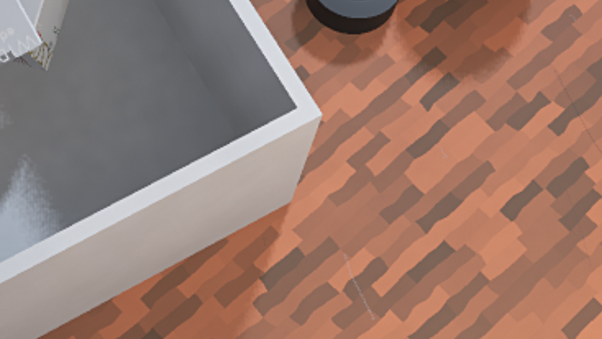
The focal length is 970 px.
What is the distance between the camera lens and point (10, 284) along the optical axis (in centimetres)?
38.4

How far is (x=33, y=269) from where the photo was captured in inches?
15.13

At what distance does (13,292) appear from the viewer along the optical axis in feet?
1.301

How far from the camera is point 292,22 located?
22.35 inches

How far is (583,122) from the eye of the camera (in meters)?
0.567

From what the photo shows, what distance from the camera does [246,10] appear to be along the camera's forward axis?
0.431 metres
